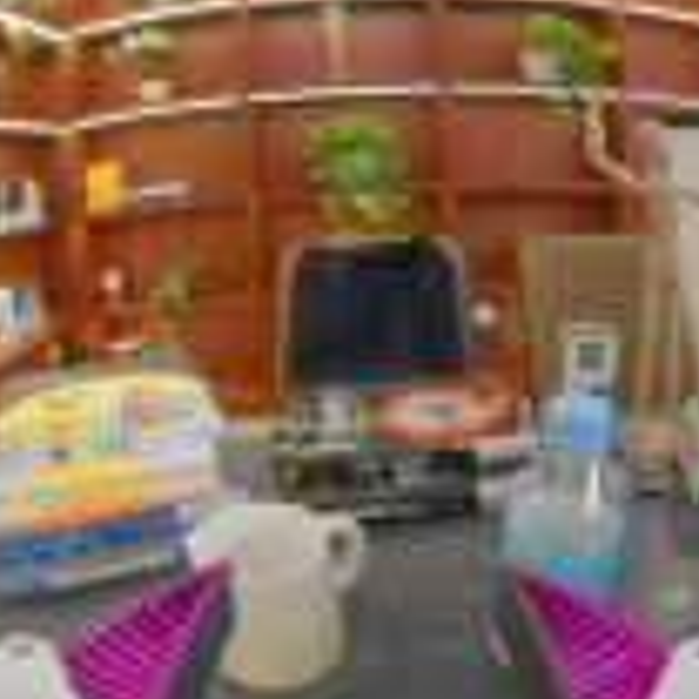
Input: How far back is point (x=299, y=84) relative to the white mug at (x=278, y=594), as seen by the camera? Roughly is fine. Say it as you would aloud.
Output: two hundred six centimetres
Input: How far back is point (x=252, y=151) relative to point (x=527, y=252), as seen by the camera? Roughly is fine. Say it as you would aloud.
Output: one hundred twenty-two centimetres
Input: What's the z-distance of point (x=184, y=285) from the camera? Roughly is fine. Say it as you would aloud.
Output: two hundred fifty-six centimetres
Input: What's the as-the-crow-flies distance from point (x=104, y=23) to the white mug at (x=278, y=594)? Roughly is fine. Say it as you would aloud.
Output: two hundred fifty-eight centimetres
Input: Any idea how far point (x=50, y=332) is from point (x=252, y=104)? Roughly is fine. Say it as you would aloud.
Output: one hundred twenty-eight centimetres
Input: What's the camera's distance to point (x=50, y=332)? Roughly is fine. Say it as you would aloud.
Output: two hundred twenty-eight centimetres
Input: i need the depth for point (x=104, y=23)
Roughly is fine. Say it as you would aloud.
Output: two hundred nine centimetres
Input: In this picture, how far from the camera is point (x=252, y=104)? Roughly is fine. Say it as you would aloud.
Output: two hundred twenty-three centimetres
